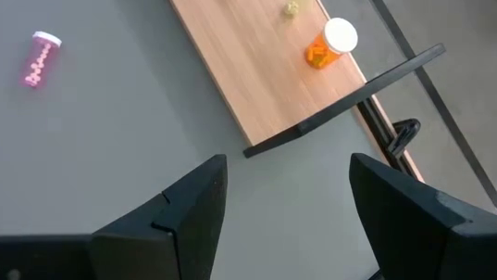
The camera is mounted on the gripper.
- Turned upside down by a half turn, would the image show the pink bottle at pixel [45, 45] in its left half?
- no
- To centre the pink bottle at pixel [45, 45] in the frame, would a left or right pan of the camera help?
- left
